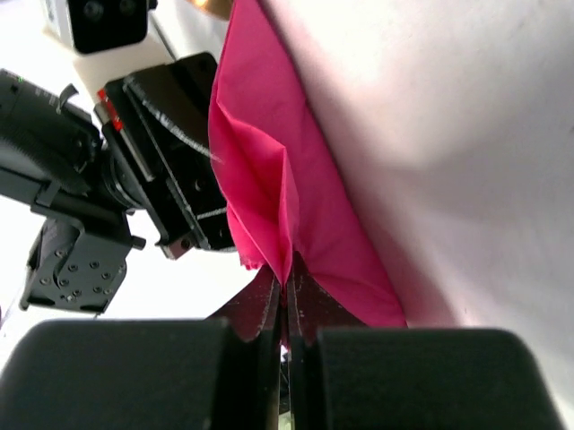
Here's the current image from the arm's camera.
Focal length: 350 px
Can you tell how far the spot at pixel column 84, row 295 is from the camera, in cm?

Its depth is about 27.4 cm.

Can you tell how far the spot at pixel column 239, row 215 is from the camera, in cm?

Its depth is about 13.8 cm.

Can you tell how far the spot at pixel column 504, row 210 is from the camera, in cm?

Its depth is about 10.6 cm.

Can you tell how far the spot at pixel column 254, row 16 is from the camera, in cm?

Its depth is about 16.8 cm.

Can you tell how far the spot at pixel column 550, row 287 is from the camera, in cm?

Its depth is about 10.3 cm.

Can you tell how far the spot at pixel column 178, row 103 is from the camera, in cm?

Its depth is about 17.7 cm.

